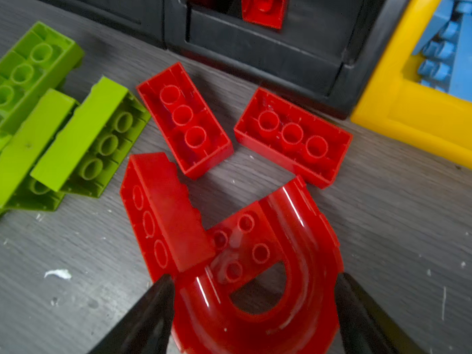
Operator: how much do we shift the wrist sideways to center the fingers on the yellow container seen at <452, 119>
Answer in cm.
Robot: Right 10 cm
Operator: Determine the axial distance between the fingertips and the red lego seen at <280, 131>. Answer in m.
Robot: ~0.07 m
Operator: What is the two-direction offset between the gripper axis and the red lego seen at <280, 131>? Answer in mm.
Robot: Right 16 mm and up 37 mm
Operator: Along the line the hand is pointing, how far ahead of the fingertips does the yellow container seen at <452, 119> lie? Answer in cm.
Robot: ~5 cm
